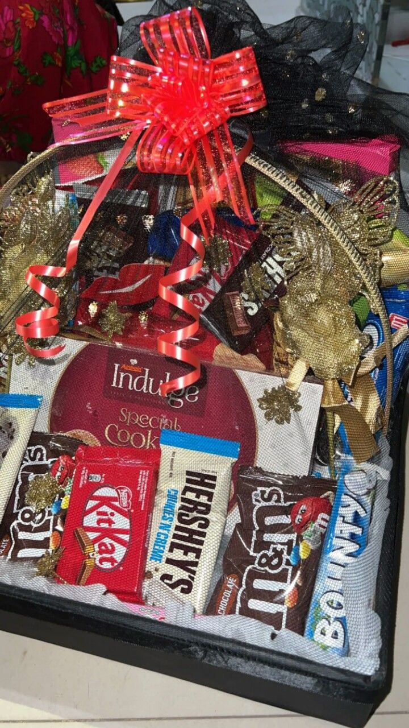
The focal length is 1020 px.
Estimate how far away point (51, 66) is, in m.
1.089
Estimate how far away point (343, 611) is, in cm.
79.9
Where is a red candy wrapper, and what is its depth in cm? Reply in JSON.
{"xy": [109, 520], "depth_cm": 86.2}
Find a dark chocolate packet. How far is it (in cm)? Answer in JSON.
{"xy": [274, 549], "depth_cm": 84.4}
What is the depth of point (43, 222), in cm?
85.5
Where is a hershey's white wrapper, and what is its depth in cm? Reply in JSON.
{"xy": [188, 517], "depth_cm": 86.3}
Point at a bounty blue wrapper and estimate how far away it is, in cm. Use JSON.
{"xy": [343, 543], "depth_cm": 82.8}
